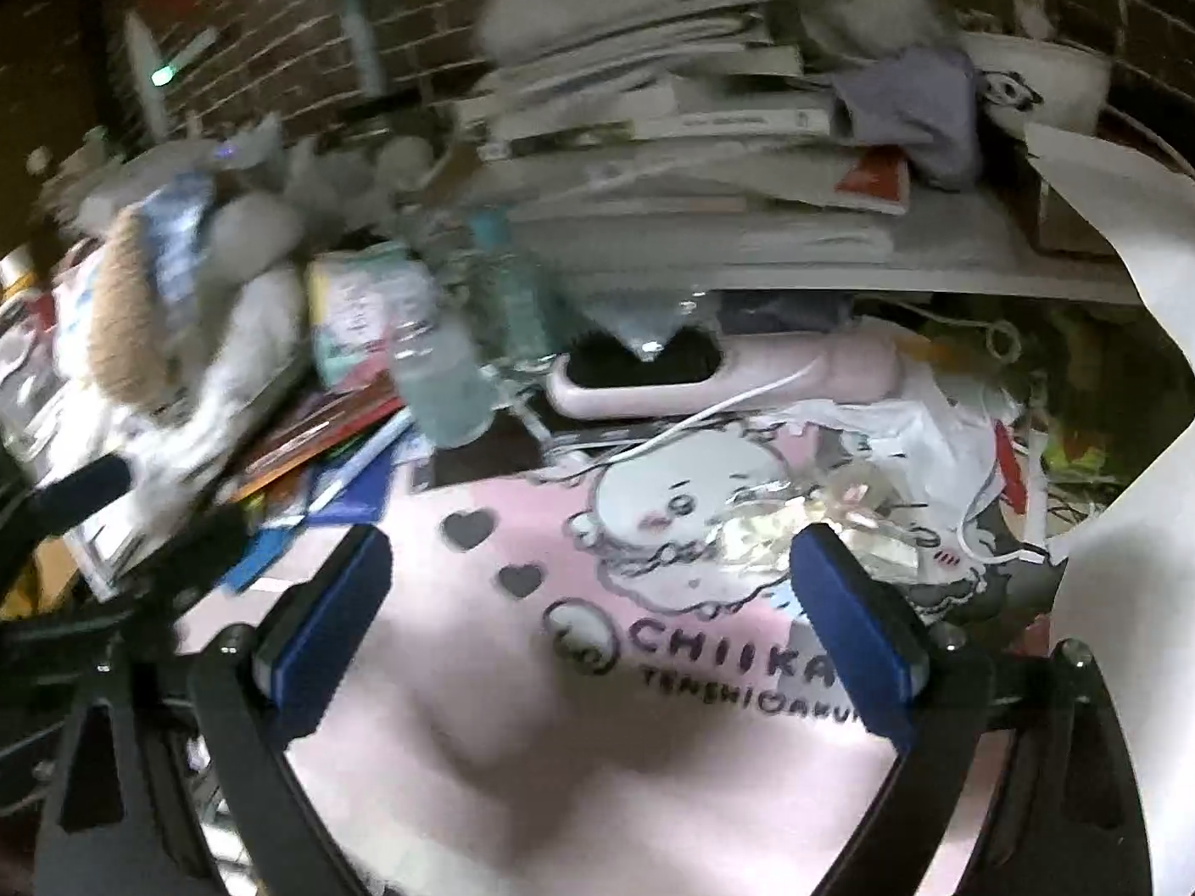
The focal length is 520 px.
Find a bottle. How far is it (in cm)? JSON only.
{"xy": [442, 384], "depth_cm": 26.3}
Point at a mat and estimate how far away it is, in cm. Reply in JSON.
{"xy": [594, 783], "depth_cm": 14.9}
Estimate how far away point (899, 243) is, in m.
0.229
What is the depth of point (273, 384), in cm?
30.1
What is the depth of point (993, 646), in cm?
15.0
